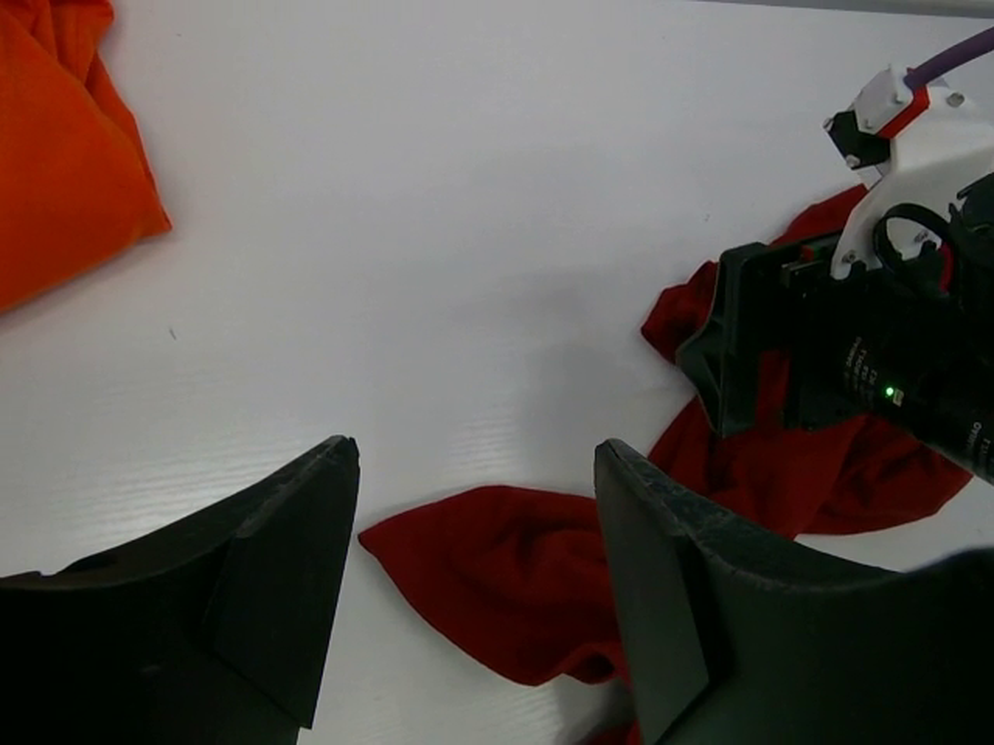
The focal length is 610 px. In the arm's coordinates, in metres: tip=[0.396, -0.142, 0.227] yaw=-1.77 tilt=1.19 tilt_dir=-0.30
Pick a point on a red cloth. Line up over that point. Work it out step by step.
Red cloth: at (502, 565)
Going straight down, the gripper lands at: (399, 510)
Error right in the image: about 0.055 m
Error up in the image: about -0.030 m
Image right, in the arm's axes = (cos(yaw), sin(yaw)) = (cos(-1.77), sin(-1.77)) = (-0.198, -0.980)
Image up, in the arm's axes = (-sin(yaw), cos(yaw)) = (0.980, -0.198)
Move = error right * image right + error up * image up = 0.055 * (-0.198, -0.980) + (-0.030) * (0.980, -0.198) = (-0.040, -0.048) m
Goal = tip + move = (0.396, -0.142) + (-0.040, -0.048) = (0.356, -0.190) m
Distance to move = sqrt((-0.040)^2 + (-0.048)^2) = 0.062 m
Lined up before moving (within 0.02 m)? 0.062 >= 0.02, so no
